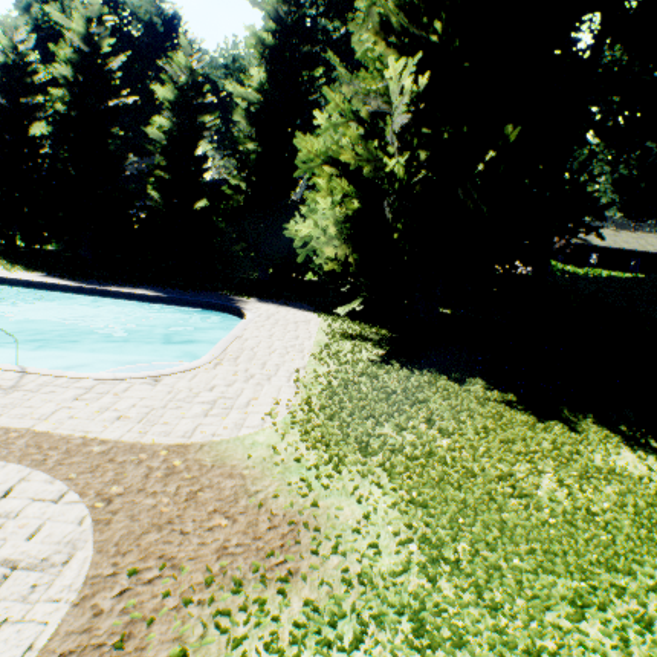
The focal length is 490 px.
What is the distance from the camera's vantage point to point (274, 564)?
5.71 meters

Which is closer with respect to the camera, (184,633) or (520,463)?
(184,633)

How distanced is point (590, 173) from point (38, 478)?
15.8 m

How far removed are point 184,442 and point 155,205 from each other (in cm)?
2234

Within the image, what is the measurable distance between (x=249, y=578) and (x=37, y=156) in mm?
30305

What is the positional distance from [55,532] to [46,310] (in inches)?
686

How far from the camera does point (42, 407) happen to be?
8.96 m

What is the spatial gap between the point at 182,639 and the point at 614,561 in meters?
5.28

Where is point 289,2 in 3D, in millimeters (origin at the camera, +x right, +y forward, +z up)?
(-2027, 24864, 17137)

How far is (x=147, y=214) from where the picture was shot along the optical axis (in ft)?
88.6

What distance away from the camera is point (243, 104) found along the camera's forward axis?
87.3 feet

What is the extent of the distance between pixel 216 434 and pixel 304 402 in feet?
7.71

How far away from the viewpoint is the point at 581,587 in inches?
228

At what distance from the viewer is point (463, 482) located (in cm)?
798

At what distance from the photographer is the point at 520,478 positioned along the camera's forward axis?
817 cm

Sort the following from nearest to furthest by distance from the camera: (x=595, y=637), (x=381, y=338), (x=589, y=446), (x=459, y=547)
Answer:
(x=595, y=637), (x=459, y=547), (x=589, y=446), (x=381, y=338)

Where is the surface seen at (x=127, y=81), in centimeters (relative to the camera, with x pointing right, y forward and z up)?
(-1761, 4217, 2173)

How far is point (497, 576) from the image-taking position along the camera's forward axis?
19.1 ft

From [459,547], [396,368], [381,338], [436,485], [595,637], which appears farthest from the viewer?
[381,338]

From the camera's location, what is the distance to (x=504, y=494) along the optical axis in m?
7.70

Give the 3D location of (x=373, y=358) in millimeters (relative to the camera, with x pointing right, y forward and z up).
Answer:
(1357, 14628, -860)

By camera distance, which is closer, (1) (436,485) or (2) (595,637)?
(2) (595,637)

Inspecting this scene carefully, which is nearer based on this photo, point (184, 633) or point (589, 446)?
point (184, 633)
